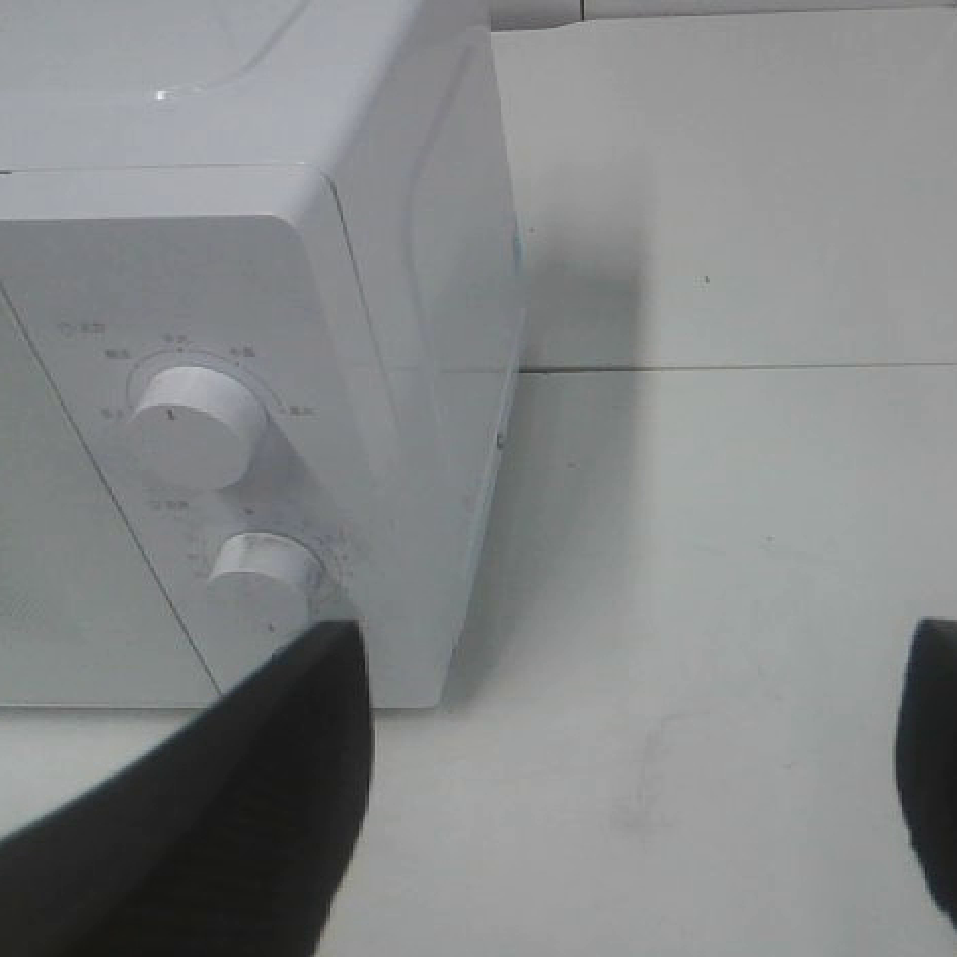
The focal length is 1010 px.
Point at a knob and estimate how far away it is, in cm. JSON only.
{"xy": [197, 424], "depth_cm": 30.4}
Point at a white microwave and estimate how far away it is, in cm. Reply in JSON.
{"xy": [252, 313], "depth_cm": 29.7}
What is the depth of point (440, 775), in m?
0.425
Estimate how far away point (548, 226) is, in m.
0.757
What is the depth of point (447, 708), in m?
0.450
